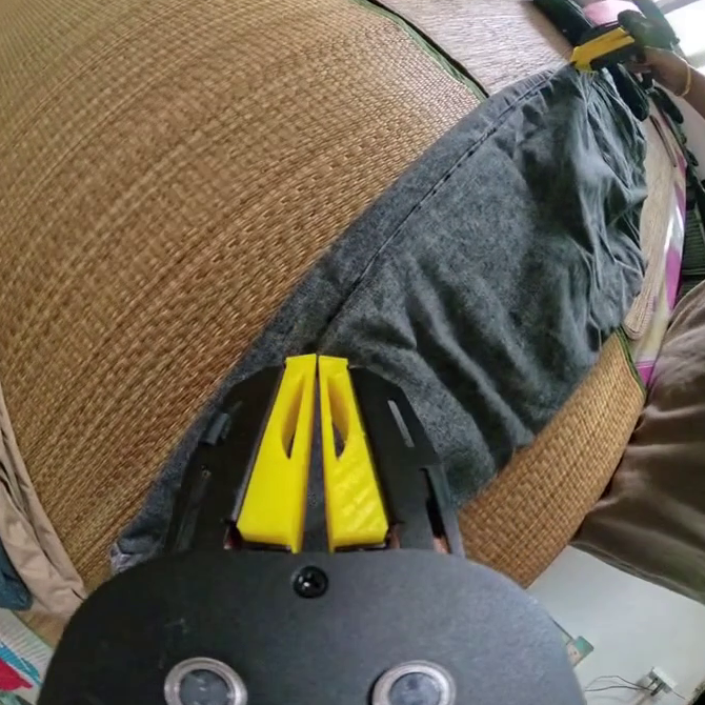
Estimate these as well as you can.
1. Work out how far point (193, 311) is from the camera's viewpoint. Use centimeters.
21 cm from the camera.
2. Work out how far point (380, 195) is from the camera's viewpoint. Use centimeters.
25 cm from the camera.
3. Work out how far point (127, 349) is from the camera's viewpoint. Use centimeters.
20 cm from the camera.
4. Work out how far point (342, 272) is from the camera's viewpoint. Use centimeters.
24 cm from the camera.
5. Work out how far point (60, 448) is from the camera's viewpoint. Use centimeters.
18 cm from the camera.
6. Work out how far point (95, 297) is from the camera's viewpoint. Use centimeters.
19 cm from the camera.
